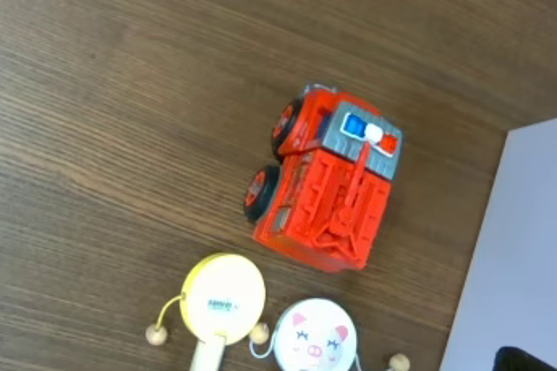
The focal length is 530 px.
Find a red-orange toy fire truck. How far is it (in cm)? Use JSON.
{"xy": [313, 204], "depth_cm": 24.6}
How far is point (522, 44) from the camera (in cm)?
37.7
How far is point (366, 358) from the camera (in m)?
0.32
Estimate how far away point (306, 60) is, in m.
0.33
